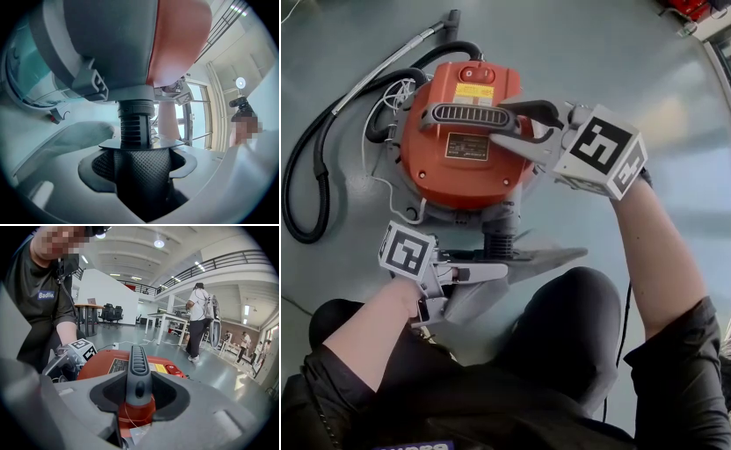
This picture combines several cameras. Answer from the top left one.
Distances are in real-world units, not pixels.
The straight-line distance between pixel <194, 88> and pixel <190, 107> is 1.11 m.
Looking through the camera, pixel <180, 115> is about 2.41 m away.
The straight-line distance between pixel <193, 89> and pixel <180, 115> is 1.61 m.
The segment joining pixel <188, 134> and pixel <182, 114> has a length of 0.89 m.
From where the picture was taken, pixel <184, 107> is about 2.46 m away.
